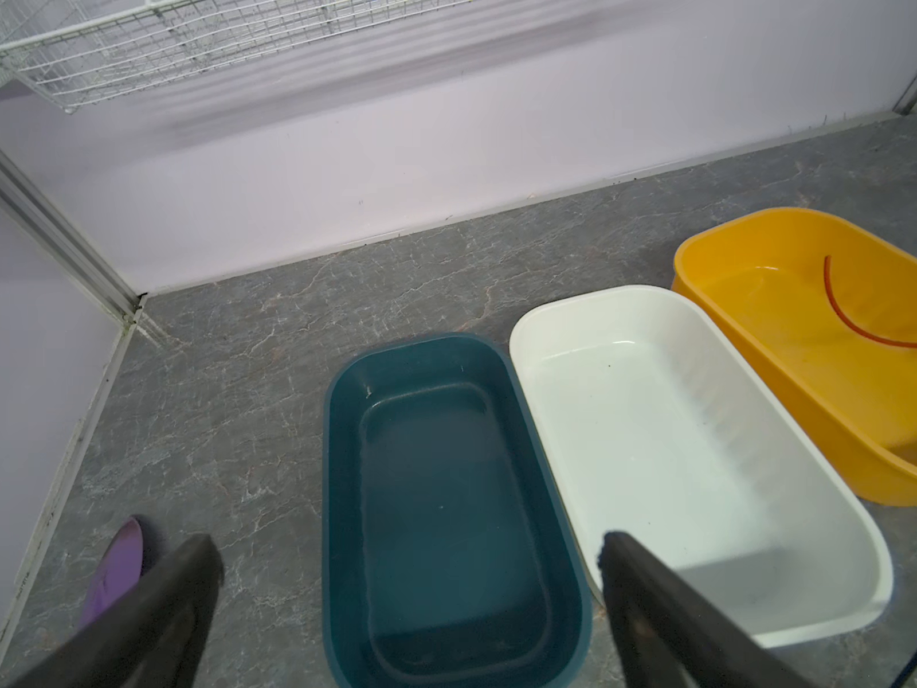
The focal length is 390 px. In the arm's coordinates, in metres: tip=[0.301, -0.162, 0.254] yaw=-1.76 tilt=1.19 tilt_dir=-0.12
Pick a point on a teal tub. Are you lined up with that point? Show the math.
Teal tub: at (339, 382)
Where the gripper would land if lowered straight down: (453, 652)
Error right in the picture: about -0.082 m
Error up in the picture: about 0.182 m
Picture right, in the arm's axes = (cos(yaw), sin(yaw)) = (cos(-1.76), sin(-1.76)) = (-0.188, -0.982)
Picture up, in the arm's axes = (-sin(yaw), cos(yaw)) = (0.982, -0.188)
Move = error right * picture right + error up * picture up = -0.082 * (-0.188, -0.982) + 0.182 * (0.982, -0.188) = (0.194, 0.046) m
Target = tip + move = (0.301, -0.162) + (0.194, 0.046) = (0.495, -0.116) m
Distance to move = sqrt(0.194^2 + 0.046^2) = 0.199 m
Lined up (within 0.02 m)? 0.199 >= 0.02, so no
